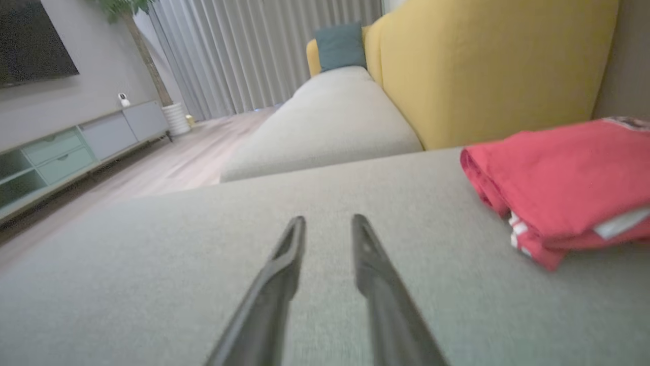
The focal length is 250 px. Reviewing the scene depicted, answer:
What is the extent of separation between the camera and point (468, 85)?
0.47 m

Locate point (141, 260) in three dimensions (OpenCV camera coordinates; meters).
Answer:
(-0.227, 0.070, 0.303)

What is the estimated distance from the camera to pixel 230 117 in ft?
11.72

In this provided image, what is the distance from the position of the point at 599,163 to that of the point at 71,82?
10.683 ft

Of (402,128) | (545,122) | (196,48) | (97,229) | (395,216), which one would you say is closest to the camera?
(395,216)

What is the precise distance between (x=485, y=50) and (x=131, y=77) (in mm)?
3538

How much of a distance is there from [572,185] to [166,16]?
4.46 m

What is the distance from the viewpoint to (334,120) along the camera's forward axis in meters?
0.74

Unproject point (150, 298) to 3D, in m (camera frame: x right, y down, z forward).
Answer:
(-0.175, 0.095, 0.245)

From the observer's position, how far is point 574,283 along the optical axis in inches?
6.80

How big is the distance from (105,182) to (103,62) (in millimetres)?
1315

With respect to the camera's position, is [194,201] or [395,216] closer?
[395,216]

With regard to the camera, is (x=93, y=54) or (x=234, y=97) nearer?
(x=93, y=54)

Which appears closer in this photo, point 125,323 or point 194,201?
point 125,323

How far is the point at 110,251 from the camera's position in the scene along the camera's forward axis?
34.0 cm

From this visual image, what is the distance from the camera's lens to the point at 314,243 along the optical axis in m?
0.26

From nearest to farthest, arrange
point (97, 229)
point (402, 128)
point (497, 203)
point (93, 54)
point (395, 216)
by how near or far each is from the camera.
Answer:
point (497, 203)
point (395, 216)
point (97, 229)
point (402, 128)
point (93, 54)

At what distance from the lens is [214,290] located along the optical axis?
0.24 metres

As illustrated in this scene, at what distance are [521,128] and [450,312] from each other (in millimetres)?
491

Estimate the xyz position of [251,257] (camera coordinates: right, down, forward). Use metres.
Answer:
(-0.078, 0.057, 0.261)

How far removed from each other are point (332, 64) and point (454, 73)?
2.25m

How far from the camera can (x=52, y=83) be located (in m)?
1.92

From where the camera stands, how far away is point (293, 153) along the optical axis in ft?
2.11
